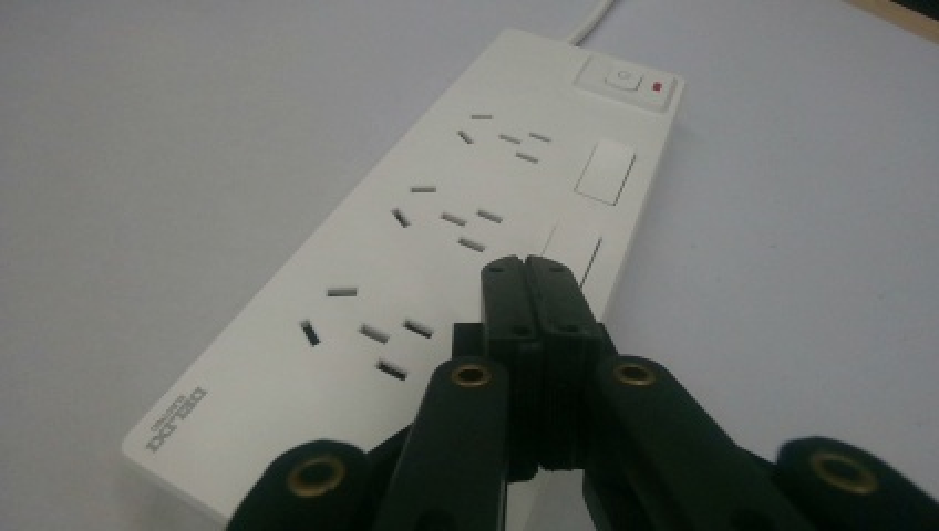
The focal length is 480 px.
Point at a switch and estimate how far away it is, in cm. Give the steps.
Position in the image: (605, 175)
Edge pixels: (587, 162), (626, 179)
Span in pixels = sqrt((626 - 587)^2 + (179 - 162)^2) = 43 px
True span ≈ 1.4 cm
Depth = focal length * true span / span in pixels = 480 * 1.4 / 43 = 15.6 cm
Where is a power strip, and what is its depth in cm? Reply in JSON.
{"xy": [517, 173], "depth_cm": 16.5}
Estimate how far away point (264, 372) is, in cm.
11.6
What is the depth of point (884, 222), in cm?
19.7
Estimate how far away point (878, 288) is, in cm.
17.5
